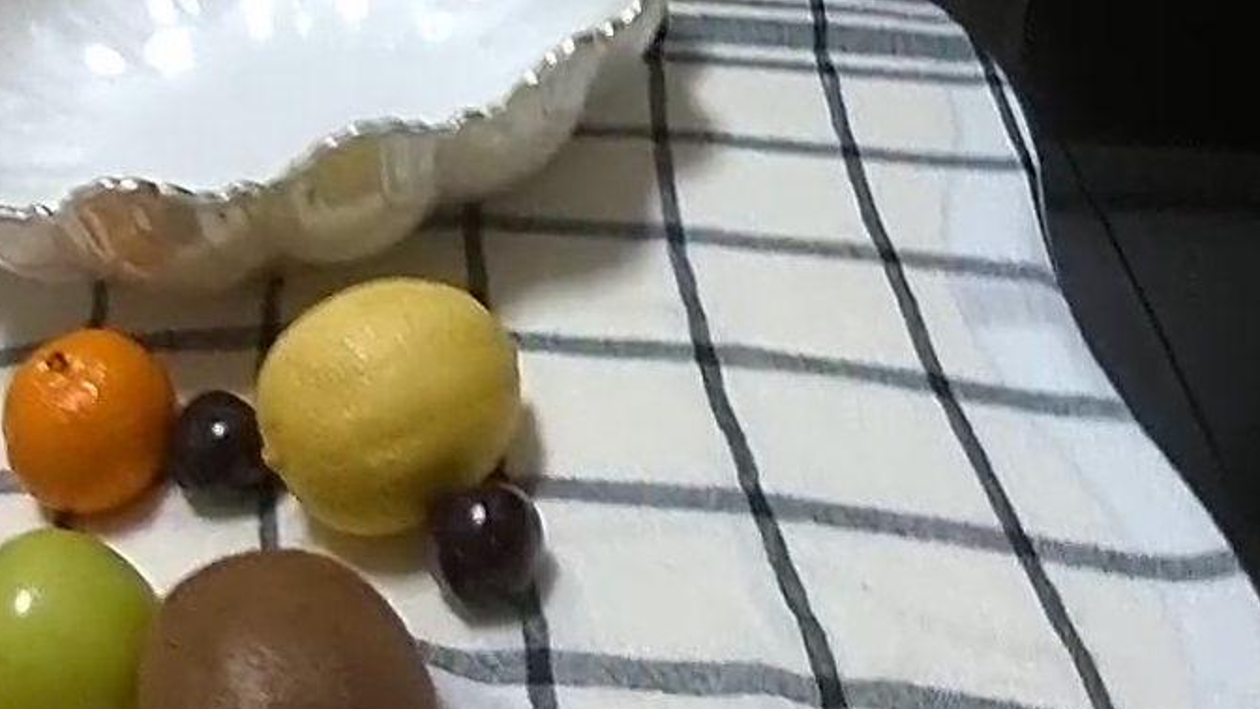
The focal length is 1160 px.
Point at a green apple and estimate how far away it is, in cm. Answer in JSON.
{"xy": [49, 636], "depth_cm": 19.0}
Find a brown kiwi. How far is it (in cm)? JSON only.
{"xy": [269, 644], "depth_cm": 18.8}
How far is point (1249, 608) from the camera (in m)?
0.254
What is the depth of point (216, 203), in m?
0.259
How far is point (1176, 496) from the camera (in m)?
0.280
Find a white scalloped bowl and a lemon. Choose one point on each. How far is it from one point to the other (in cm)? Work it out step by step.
White scalloped bowl: pixel (257, 60), depth ~ 41.5 cm
Lemon: pixel (383, 398), depth ~ 23.5 cm
Difference in the image plane ~ 17.5 cm
Depth difference = 41.5 - 23.5 = 18.0 cm
Total distance = sqrt(difference in the image plane**2 + depth difference**2) = sqrt(17.5**2 + 18.0**2) = 25.1 cm
